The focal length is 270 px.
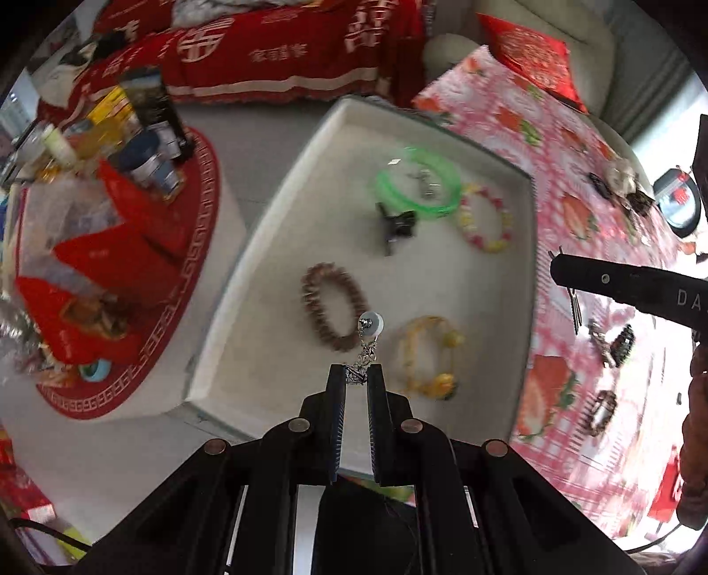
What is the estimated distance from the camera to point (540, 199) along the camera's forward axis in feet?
0.849

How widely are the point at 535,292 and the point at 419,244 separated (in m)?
0.102

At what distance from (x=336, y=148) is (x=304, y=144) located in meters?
0.050

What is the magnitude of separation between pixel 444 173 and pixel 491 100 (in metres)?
0.267

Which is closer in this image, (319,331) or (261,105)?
(319,331)

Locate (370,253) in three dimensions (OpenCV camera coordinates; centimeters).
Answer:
(1.0, -3.7, 20.2)

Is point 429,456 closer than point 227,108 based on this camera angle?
Yes

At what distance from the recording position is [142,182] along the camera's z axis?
0.333 m

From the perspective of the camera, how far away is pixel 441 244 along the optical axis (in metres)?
0.212

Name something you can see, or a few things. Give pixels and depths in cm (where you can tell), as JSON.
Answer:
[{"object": "dangling earring", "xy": [370, 325], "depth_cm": 14.2}, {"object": "green bangle", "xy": [418, 184]}, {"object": "white tray", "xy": [266, 248], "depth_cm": 19.0}, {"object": "brown beaded bracelet", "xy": [334, 305]}, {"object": "yellow bracelet", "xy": [432, 356]}, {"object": "pink-and-yellow bracelet", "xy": [487, 219]}]

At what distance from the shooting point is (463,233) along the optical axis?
0.715 feet

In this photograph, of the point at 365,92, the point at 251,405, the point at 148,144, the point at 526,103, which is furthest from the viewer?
the point at 365,92

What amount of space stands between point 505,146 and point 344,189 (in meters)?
0.244

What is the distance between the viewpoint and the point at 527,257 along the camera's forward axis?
202 millimetres

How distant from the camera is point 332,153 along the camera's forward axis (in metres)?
0.225

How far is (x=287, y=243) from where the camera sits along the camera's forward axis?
0.196 metres

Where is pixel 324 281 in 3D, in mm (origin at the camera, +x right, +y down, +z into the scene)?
(-22, -14, 185)

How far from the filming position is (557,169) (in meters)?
0.285
